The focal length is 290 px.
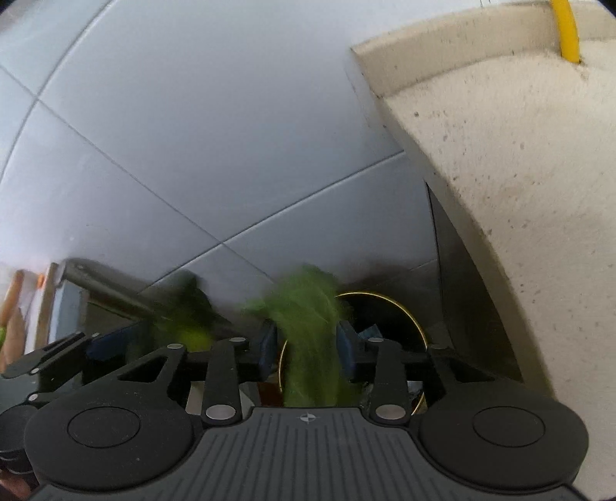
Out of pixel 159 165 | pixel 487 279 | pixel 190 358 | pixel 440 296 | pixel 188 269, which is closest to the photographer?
pixel 190 358

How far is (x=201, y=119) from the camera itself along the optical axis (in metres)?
0.18

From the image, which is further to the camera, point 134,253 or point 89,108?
point 134,253

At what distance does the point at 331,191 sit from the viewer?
10.70 inches

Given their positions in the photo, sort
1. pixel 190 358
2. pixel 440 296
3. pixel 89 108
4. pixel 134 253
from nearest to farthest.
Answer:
1. pixel 190 358
2. pixel 89 108
3. pixel 134 253
4. pixel 440 296

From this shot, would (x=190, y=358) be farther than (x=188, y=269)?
No

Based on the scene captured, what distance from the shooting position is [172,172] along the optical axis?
21.6cm

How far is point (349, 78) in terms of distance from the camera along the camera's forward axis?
0.18 metres

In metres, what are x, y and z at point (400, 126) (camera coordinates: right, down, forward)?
(0.059, -0.087, 0.165)

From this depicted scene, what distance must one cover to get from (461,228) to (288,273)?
263mm

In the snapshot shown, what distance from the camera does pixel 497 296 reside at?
0.373ft

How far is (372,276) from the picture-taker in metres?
0.42

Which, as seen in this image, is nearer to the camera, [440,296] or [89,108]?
[89,108]

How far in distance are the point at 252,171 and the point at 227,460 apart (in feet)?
0.75

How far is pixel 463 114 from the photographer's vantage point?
14.0cm

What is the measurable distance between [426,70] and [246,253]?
262 mm

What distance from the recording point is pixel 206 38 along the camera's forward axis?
134 millimetres

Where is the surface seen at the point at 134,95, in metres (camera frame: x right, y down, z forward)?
(-0.125, -0.118, 0.151)

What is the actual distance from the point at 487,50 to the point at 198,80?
218mm

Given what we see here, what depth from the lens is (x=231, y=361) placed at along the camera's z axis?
8.2 centimetres

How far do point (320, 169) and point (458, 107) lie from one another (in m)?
0.14

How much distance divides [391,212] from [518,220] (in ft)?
0.70

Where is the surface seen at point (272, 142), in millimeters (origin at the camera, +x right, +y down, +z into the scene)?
(-30, -95, 216)
